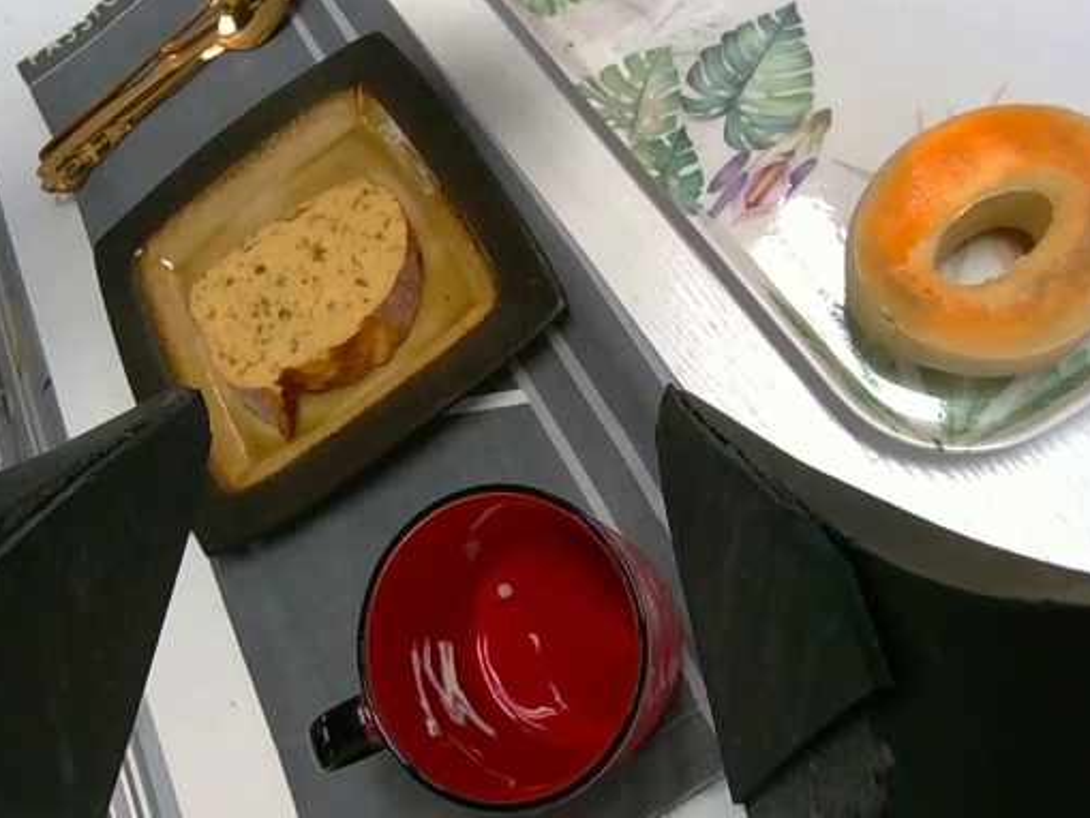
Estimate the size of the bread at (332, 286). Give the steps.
Actual size ≈ 10.6 cm
Edge pixels: (223, 374), (407, 227)
Apparent size = √((407 − 223)² + (374 − 227)²) = 236 px
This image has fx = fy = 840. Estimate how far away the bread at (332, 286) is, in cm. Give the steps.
Distance = focal length × actual size / apparent size = 840 × 10.6 / 236 = 37.7 cm
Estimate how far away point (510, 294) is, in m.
0.35
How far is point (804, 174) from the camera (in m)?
0.34
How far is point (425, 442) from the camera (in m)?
0.36
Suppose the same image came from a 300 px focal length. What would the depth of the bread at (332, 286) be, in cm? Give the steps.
Distance = focal length × actual size / apparent size = 300 × 10.6 / 236 = 13.5 cm
